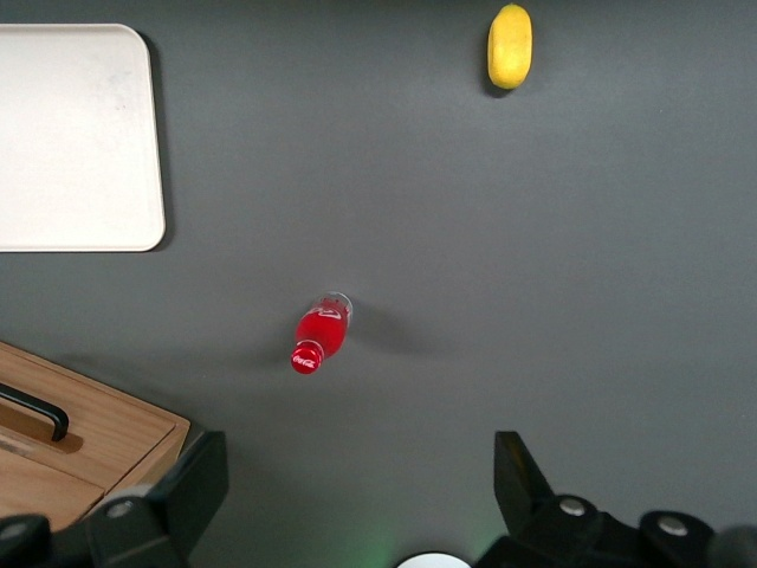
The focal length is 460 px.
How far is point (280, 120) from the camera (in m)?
0.565
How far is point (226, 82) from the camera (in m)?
0.557
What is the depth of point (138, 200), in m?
0.581
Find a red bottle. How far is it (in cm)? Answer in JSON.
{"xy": [321, 337], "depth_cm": 45.9}
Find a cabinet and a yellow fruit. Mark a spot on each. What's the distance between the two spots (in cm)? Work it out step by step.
Cabinet: at (107, 433), depth ≈ 54.9 cm
Yellow fruit: at (509, 46), depth ≈ 50.0 cm
Gap in the image plane ≈ 65.0 cm
Depth gap = 54.9 - 50.0 = 4.9 cm
Distance = sqrt(gap in the image plane^2 + depth gap^2) = sqrt(65.0^2 + 4.9^2) = 65.2 cm
